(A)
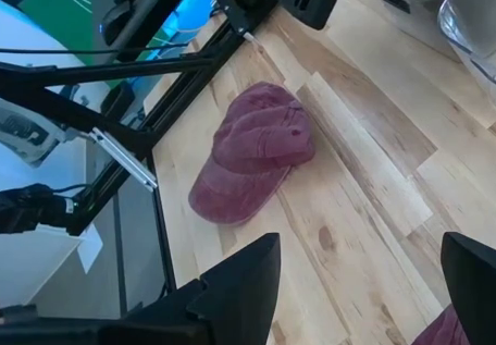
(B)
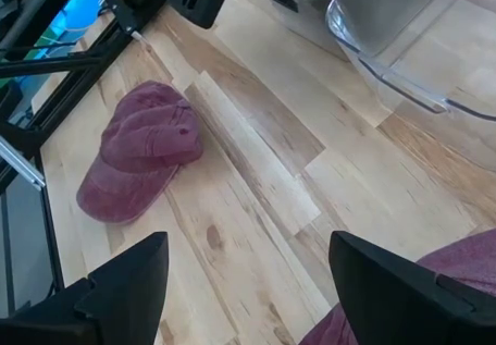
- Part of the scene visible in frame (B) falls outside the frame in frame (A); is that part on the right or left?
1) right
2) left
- 1) right
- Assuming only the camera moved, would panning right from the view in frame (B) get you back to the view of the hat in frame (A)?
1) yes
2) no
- 2) no
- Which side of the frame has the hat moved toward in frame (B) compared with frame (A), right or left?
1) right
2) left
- 2) left
